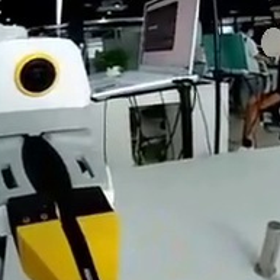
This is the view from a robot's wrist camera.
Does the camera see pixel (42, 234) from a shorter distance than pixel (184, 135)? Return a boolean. true
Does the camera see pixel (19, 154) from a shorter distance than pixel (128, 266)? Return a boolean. true
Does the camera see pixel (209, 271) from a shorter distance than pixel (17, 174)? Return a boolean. false
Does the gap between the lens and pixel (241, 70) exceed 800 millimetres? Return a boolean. true
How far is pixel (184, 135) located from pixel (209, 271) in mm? about 684 millimetres
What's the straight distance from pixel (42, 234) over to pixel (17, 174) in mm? about 49 millimetres
